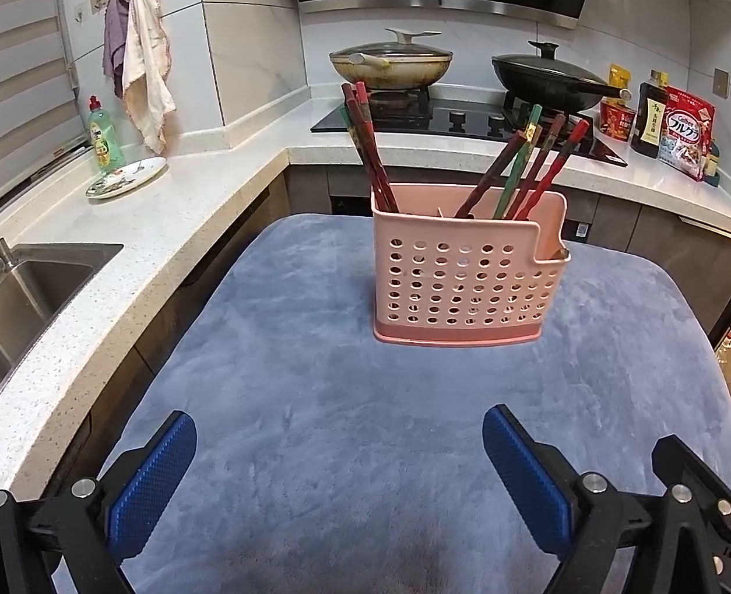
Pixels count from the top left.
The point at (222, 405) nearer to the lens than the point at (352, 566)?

no

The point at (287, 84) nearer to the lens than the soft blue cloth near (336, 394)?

no

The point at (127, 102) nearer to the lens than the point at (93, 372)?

no

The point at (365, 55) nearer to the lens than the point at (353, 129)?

no

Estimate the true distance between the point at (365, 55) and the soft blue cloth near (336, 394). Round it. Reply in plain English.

It's about 70 cm.

